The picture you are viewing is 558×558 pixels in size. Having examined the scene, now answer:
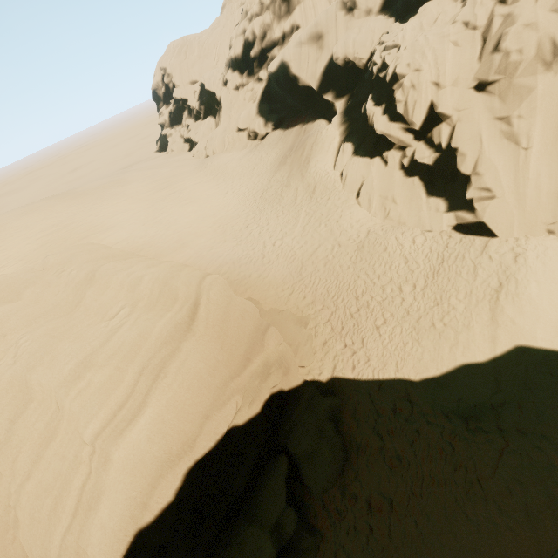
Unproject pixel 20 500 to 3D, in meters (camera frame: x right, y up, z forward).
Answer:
(-5.46, -4.69, 5.89)

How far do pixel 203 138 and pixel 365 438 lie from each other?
45.8m

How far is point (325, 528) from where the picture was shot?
23.4 feet

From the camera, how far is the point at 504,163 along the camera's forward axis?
11.2 meters

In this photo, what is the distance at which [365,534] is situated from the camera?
6.87 meters

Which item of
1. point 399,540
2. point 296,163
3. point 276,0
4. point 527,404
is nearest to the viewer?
point 399,540

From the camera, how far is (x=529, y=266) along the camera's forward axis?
1002 centimetres

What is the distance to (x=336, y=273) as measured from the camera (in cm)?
1369

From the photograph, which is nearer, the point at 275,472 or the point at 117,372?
the point at 117,372

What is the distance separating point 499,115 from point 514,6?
17.3 ft

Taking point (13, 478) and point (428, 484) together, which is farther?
point (428, 484)

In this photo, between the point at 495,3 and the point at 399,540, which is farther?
the point at 495,3

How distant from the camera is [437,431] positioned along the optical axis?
8297mm

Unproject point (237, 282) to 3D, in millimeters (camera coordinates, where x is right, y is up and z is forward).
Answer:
(-2196, -162, 14797)

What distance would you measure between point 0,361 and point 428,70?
21095 millimetres

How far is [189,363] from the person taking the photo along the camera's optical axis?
7.63 m

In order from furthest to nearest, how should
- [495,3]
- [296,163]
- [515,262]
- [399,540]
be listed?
[296,163]
[495,3]
[515,262]
[399,540]

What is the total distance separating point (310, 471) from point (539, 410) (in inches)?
265

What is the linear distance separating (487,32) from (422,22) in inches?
217

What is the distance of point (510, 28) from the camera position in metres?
12.2

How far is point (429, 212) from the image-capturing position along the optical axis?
13.5 m

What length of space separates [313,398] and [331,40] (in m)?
29.5

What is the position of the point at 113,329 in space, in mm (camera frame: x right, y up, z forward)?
(-4675, -1419, 7895)
